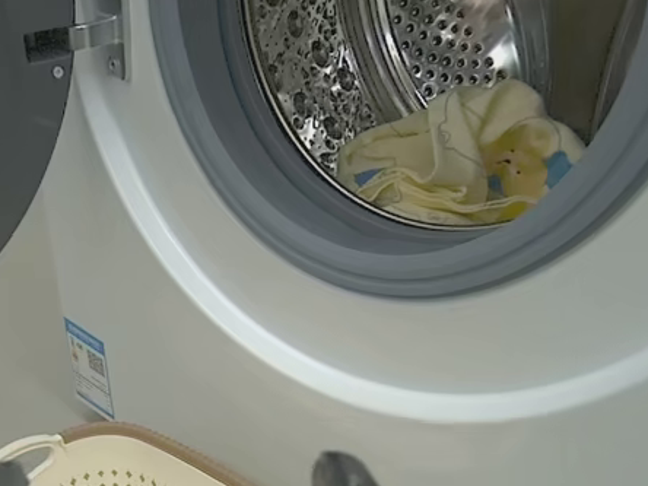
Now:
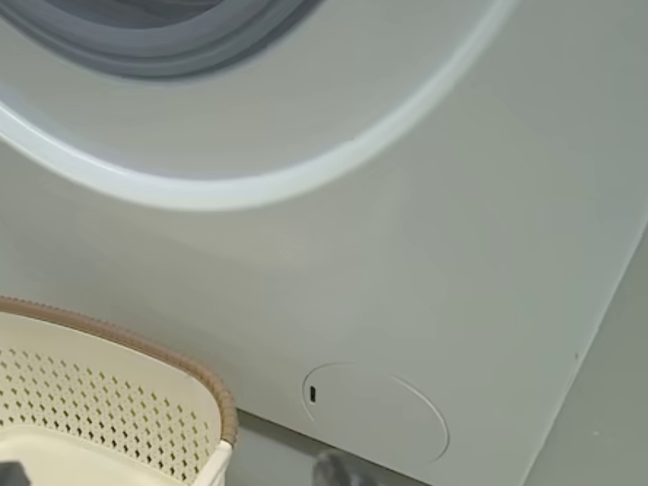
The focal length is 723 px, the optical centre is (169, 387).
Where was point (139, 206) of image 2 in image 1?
[307, 387]
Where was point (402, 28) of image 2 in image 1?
[612, 317]
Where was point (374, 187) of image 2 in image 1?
[551, 437]
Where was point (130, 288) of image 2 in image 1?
[270, 450]
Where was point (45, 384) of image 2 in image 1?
out of view
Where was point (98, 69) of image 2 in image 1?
[304, 267]
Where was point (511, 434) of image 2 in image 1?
out of view
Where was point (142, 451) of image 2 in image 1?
out of view
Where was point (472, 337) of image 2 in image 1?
out of view
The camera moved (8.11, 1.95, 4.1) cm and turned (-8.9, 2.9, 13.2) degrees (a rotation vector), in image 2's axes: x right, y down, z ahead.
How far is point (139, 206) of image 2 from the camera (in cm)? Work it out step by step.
In image 1: (307, 387)
Lens distortion: small
With the camera's turn undone = (307, 387) rotated by (8.9, -2.9, -13.2) degrees = (255, 247)
Parallax in x = 255 - 139 = 116 px
Pixels from centre = 255 - 169 = 86 px
Depth = (focal length · move right - pixels from centre · move ahead) / parallax = (723 · 8.11 - 86 · 4.1) / 116 = (5863.53 - 352.6) / 116 = 5510.93 / 116 = 47.5 cm
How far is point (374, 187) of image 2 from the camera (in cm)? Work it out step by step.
In image 1: (551, 437)
Lens distortion: small
With the camera's turn undone = (551, 437) rotated by (8.9, -2.9, -13.2) degrees = (498, 242)
Parallax in x = 498 - 374 = 124 px
Pixels from centre = 498 - 169 = 329 px
Depth = (focal length · move right - pixels from centre · move ahead) / parallax = (723 · 8.11 - 329 · 4.1) / 124 = (5863.53 - 1348.9) / 124 = 4514.63 / 124 = 36.4 cm
